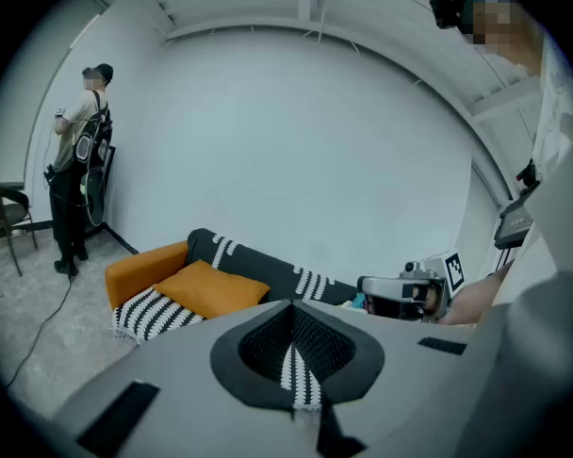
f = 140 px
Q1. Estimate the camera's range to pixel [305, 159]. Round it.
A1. Approximately 34in.

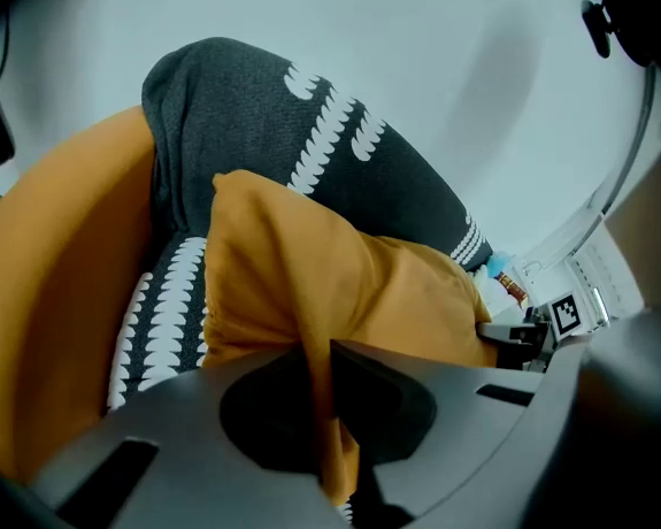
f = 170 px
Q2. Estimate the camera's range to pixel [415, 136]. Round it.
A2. Approximately 11in.

